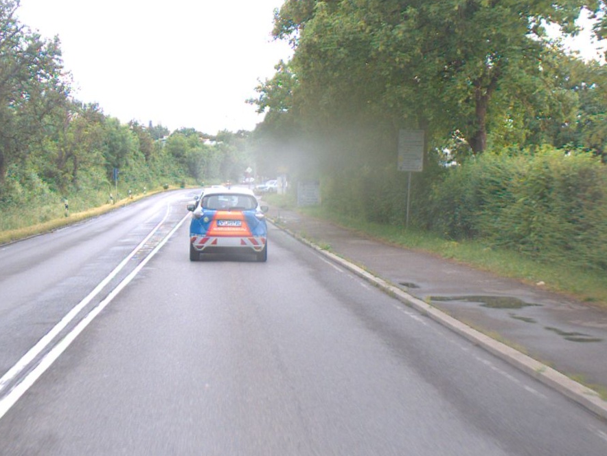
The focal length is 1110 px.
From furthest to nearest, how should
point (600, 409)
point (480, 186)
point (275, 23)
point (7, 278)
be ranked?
point (275, 23) → point (480, 186) → point (7, 278) → point (600, 409)

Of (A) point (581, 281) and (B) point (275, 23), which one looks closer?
(A) point (581, 281)

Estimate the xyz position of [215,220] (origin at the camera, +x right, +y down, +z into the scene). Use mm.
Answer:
(-1850, -151, 23205)

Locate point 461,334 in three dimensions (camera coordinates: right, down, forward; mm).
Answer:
(1647, 1063, 11802)

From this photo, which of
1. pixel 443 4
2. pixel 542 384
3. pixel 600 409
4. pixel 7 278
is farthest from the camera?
pixel 443 4

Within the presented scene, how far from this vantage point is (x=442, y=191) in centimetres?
2966

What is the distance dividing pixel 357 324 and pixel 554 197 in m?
10.2

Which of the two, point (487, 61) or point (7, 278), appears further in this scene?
point (487, 61)

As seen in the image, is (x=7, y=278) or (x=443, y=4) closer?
(x=7, y=278)

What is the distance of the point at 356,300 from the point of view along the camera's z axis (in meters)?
15.1

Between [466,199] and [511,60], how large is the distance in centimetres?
385

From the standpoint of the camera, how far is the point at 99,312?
1304cm

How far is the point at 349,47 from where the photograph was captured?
30.6 metres

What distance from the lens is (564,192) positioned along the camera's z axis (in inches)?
827

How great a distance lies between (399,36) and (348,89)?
152 inches

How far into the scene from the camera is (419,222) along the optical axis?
3369cm

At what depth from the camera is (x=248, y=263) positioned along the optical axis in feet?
71.0

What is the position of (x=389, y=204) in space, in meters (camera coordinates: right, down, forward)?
(3.07, -0.81, 39.93)

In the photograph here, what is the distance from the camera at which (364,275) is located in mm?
19302

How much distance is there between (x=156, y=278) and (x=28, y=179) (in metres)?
49.0

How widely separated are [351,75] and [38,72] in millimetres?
17612

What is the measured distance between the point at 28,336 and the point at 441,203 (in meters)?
22.2

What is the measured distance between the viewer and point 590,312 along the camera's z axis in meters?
13.2
